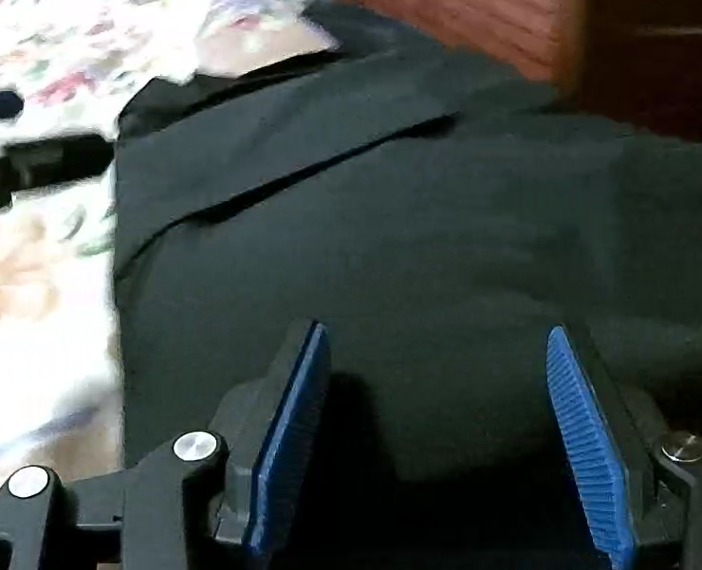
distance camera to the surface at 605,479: 79mm
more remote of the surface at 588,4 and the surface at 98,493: the surface at 588,4
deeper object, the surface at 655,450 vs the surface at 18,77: the surface at 18,77
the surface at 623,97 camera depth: 507mm
